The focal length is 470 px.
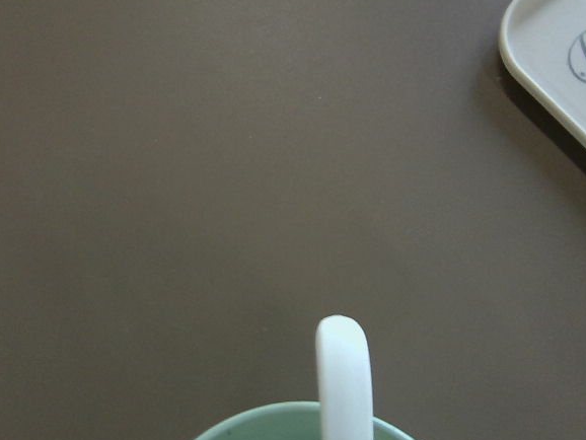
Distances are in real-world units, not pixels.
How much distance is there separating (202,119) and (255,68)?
0.042 metres

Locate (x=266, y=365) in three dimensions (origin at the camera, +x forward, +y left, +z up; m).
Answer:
(0.231, 0.013, -0.071)

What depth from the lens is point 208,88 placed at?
0.876 feet

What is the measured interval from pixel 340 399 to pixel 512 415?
0.432 feet

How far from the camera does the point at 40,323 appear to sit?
24.7cm

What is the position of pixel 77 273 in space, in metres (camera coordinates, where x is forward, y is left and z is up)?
(0.251, 0.114, -0.028)

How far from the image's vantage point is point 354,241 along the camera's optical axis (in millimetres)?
239

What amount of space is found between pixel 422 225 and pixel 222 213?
0.342 feet

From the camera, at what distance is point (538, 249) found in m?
0.228

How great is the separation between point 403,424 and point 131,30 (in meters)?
0.263

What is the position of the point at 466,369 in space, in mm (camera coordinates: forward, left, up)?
(220, -82, -71)

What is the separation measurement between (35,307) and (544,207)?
26.7 cm

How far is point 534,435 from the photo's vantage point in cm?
21.1

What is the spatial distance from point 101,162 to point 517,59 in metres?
0.231

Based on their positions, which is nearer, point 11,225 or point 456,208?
point 456,208

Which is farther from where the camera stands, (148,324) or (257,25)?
(257,25)

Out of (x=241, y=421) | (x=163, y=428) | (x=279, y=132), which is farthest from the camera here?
(x=279, y=132)

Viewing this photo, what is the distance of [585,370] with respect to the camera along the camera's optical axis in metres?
0.214

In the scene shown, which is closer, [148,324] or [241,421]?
[241,421]

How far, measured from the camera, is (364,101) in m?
0.256

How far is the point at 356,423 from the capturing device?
12.4 cm

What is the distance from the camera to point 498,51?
253 millimetres

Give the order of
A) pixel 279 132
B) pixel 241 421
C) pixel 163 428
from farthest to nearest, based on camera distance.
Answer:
pixel 279 132 → pixel 163 428 → pixel 241 421
